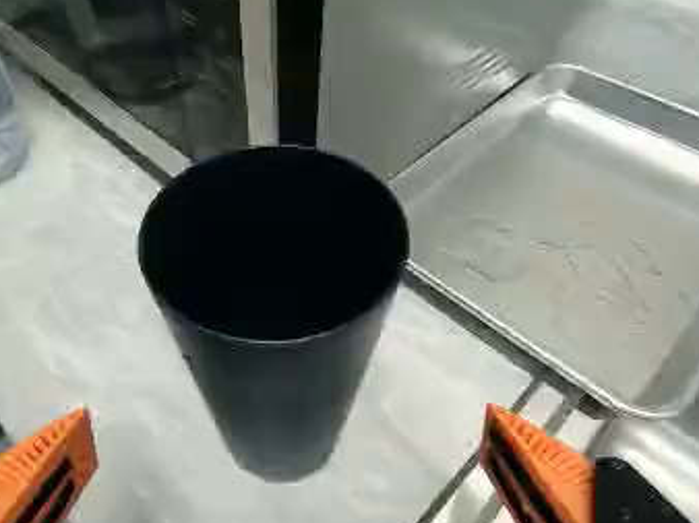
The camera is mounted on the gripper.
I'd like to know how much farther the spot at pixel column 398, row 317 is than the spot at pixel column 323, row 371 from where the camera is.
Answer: By about 18.9 cm.
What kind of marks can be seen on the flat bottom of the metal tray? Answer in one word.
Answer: Scratches
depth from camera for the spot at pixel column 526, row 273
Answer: The depth is 38.1 cm.
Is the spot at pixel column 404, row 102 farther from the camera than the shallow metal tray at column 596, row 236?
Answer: nope
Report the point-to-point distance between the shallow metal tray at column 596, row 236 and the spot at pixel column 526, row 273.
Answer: Around 7.6 cm.
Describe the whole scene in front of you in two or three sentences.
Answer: A tall, dark, tapered cup stands upright on a pale surface, with a shallow silver metal tray to its right. Behind them are a dark glassy panel with a light frame and a shiny grey metal surface. The orange tips of your gripper show at the bottom left and bottom right, and part of a clear, bluish object is at the left edge.
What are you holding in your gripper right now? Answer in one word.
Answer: Nothing
